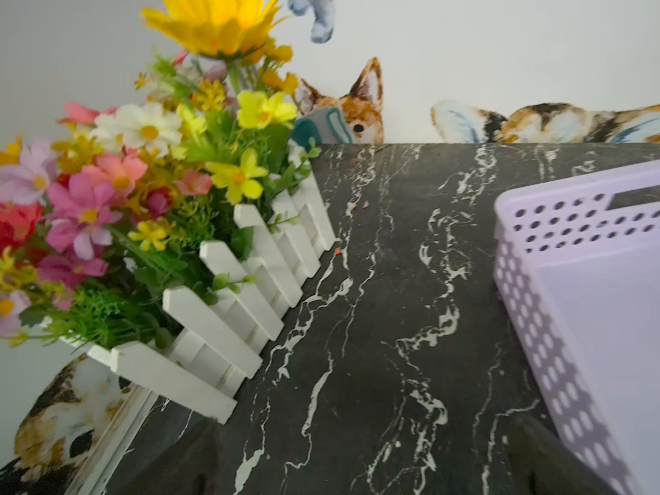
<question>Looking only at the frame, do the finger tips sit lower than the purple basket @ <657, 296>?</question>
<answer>Yep.</answer>
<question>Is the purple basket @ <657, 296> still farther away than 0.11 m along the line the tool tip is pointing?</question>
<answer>Yep.</answer>
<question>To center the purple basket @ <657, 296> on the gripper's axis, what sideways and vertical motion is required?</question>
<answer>Right: 23.7 cm; down: 4.6 cm.</answer>
